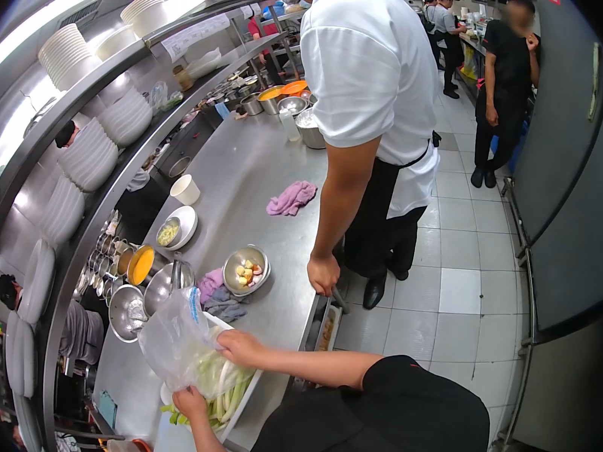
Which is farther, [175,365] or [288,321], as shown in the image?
[288,321]

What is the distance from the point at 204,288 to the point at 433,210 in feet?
5.825

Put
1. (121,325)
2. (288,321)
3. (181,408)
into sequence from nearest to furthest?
(181,408) < (288,321) < (121,325)

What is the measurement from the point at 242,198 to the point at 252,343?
27.56 inches

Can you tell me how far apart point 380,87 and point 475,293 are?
1565 mm

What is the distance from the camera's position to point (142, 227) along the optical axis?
1898 mm

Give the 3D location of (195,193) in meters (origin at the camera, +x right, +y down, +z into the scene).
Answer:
(-0.551, -0.171, 1.108)

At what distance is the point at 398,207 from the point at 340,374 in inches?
18.09

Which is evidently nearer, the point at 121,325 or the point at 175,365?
the point at 175,365

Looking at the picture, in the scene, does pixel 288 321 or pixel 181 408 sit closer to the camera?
pixel 181 408

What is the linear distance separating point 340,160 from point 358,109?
4.45 inches

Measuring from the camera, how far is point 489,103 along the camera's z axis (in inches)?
35.94

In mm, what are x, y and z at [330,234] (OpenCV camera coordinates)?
(74, 21, 590)

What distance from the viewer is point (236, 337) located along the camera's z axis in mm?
466

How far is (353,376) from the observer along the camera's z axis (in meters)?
0.378

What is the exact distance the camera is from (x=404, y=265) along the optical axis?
1.321 metres

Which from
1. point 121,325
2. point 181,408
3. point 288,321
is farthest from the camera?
point 121,325

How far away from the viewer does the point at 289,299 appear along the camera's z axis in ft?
2.206

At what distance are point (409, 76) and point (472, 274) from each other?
1561mm

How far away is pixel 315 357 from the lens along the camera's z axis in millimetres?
418

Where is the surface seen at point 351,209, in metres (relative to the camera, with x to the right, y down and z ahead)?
(0.114, -0.037, 0.520)

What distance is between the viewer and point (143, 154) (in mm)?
471

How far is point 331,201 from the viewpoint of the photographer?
499mm
